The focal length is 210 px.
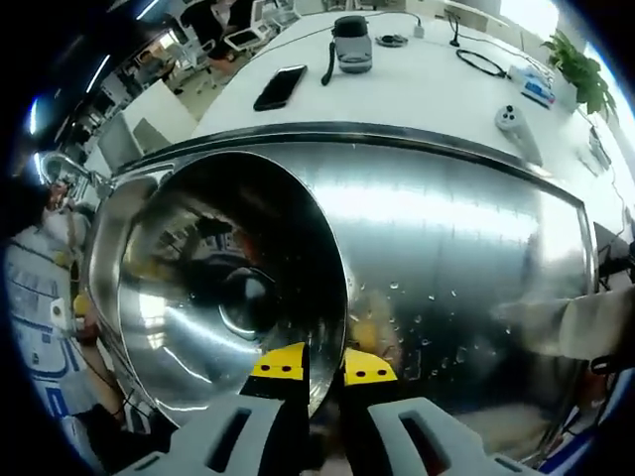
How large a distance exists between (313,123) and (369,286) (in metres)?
0.197

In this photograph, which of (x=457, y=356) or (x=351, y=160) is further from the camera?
(x=351, y=160)

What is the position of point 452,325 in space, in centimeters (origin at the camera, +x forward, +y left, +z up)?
(14.6, -10.6, -7.0)

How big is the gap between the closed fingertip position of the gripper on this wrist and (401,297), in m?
0.061

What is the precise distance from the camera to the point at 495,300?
0.142 meters

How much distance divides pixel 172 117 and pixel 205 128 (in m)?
1.704

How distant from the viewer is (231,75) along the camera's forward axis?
1823mm

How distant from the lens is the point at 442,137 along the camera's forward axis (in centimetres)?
19.1

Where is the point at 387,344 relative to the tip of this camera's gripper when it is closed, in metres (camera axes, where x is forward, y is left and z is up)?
(0.026, -0.037, -0.027)

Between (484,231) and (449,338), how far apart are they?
10.5cm

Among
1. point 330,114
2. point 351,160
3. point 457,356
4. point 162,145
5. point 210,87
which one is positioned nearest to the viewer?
point 457,356

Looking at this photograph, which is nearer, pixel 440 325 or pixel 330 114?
pixel 440 325

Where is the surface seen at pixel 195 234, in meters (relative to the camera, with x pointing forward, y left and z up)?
(0.158, 0.116, 0.008)

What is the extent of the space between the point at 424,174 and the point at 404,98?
21.0 cm

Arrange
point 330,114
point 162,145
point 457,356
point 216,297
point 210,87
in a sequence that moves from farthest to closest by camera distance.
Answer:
1. point 210,87
2. point 162,145
3. point 330,114
4. point 216,297
5. point 457,356

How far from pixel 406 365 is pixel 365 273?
0.290 feet

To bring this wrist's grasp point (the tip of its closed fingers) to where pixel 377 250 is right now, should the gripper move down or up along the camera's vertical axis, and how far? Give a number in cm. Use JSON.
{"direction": "up", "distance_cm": 5.0}

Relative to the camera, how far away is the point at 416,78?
301 mm

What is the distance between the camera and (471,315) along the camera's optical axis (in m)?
0.144

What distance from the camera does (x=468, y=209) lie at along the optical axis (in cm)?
17.0

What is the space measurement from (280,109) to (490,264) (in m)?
0.392

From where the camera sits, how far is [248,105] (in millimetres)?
344

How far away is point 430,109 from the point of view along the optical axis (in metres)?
0.270

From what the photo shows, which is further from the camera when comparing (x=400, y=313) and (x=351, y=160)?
(x=351, y=160)

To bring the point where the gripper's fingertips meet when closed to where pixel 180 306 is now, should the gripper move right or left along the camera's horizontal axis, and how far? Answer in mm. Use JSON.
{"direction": "left", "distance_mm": 155}

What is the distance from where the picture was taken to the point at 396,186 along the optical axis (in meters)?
0.189

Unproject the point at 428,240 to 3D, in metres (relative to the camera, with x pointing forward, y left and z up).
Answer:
(0.170, -0.088, 0.003)
